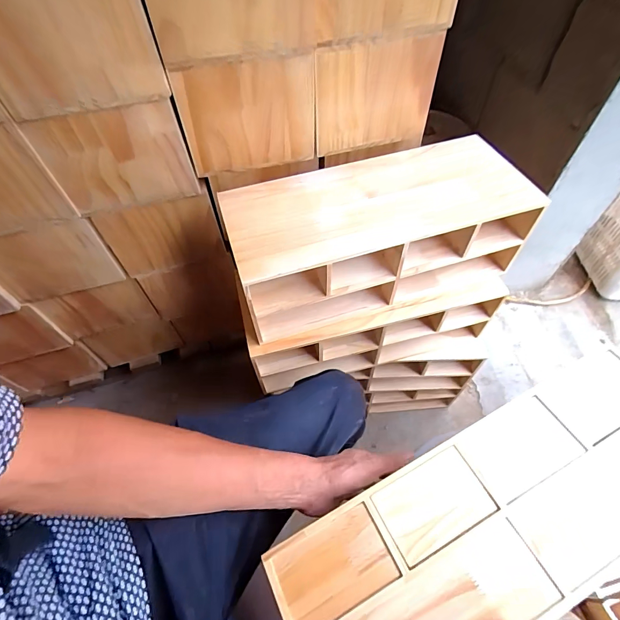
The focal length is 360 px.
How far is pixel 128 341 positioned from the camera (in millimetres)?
886

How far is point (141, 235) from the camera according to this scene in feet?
2.155

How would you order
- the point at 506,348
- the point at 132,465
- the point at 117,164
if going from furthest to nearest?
the point at 506,348, the point at 117,164, the point at 132,465

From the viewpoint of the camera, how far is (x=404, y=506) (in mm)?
366

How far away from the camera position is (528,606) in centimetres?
31.4

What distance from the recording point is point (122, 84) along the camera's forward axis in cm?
46.5

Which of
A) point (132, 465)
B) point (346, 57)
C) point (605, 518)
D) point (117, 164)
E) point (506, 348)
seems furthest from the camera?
point (506, 348)

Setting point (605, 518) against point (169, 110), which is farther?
point (169, 110)

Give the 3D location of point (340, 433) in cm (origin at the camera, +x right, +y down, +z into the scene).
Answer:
(4.1, 16.8, 49.0)

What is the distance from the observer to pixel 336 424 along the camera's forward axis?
19.20 inches

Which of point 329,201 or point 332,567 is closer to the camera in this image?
point 332,567

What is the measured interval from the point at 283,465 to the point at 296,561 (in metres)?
0.088

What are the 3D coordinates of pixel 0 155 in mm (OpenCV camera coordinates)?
(-424, -212, 493)

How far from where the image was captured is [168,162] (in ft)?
1.855

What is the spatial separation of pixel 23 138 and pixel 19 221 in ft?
0.474

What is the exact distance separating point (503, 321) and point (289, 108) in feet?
2.898

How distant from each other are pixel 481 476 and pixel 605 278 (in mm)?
1029

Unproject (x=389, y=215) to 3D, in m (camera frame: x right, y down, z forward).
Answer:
(0.114, -0.136, 0.516)

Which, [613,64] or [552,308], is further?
[552,308]

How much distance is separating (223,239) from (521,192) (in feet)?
1.712

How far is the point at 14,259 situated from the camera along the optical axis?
61.3 centimetres

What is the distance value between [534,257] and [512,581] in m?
0.915

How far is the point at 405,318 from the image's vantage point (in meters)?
0.609
